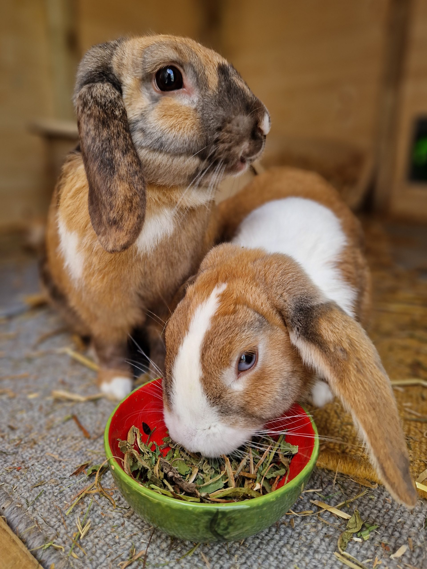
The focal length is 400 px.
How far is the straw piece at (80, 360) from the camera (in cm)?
35.1
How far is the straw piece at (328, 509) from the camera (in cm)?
20.0
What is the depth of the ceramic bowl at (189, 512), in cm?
16.6
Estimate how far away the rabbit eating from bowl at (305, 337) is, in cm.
19.4
